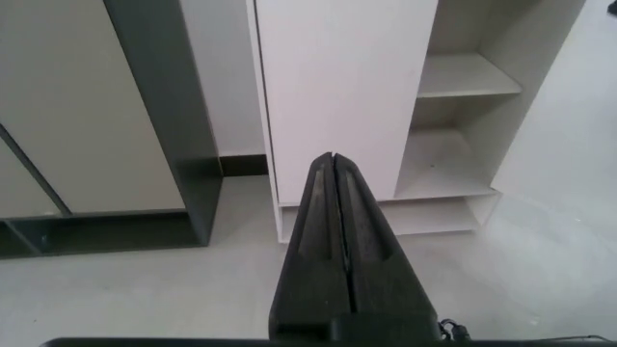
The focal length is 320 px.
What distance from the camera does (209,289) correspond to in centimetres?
64.7

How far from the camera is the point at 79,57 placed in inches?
17.06

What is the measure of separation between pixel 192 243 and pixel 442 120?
68.0cm

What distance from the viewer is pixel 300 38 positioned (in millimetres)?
433

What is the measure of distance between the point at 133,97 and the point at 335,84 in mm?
307

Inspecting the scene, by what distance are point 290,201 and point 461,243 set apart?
404 millimetres

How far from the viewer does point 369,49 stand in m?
0.445

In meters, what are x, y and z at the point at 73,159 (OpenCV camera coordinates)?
(-0.403, -0.031, 0.537)

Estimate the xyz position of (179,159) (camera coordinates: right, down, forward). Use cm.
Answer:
(-24.1, -3.4, 59.0)

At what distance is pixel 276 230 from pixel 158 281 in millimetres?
273

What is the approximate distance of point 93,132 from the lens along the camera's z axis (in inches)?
19.98

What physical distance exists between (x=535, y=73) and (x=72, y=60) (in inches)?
28.07

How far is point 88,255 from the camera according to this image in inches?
27.85

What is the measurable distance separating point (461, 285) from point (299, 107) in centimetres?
48.9

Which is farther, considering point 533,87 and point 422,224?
point 422,224

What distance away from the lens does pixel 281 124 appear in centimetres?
52.1

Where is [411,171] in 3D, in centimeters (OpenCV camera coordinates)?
(22.7, -1.4, 69.5)

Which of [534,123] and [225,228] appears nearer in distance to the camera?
[534,123]

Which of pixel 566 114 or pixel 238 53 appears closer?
pixel 566 114

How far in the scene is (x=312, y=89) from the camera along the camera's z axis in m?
0.483

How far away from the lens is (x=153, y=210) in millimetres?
625
